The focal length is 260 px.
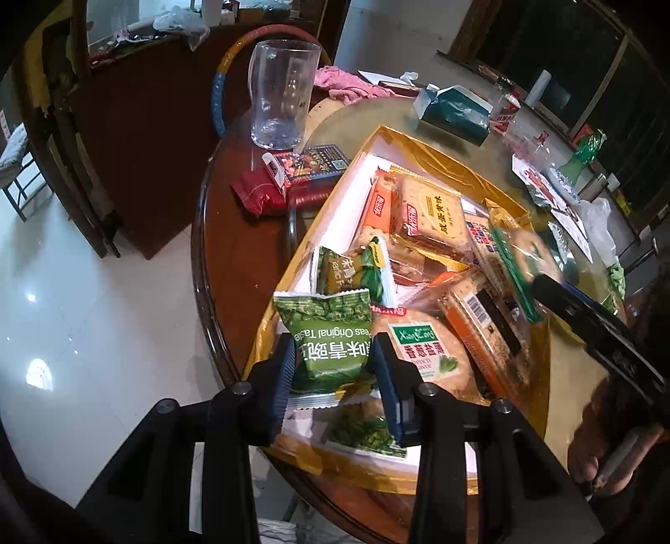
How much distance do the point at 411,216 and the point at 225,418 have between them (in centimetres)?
17.9

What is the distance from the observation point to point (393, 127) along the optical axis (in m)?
0.413

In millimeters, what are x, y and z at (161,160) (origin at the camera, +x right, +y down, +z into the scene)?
(-700, -478, 806)

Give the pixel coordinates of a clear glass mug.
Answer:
(283, 94)

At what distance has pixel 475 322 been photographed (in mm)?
153

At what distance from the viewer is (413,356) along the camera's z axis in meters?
0.138

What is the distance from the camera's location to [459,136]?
40.4 centimetres

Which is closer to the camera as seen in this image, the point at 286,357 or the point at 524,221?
the point at 286,357

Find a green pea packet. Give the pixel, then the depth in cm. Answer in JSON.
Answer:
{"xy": [331, 335], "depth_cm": 11.3}

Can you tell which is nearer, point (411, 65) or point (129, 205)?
point (129, 205)

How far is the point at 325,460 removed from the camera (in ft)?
0.374

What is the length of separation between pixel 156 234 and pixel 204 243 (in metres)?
1.019

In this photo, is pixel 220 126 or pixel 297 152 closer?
pixel 297 152

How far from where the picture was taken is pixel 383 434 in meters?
0.129

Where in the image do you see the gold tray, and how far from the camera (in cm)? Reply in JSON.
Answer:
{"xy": [422, 144], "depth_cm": 25.5}

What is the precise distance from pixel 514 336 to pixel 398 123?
1.431ft

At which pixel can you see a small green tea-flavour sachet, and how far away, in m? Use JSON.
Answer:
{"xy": [347, 274], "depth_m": 0.157}

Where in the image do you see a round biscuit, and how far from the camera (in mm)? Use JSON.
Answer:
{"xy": [422, 356], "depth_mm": 140}

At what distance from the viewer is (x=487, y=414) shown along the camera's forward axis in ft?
0.213

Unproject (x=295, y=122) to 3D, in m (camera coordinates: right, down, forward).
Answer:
(-0.049, -0.207, 0.299)

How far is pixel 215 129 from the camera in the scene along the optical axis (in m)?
0.935

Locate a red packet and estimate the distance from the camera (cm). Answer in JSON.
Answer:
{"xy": [262, 193], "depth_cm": 23.8}

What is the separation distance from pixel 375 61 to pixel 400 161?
1.671 meters
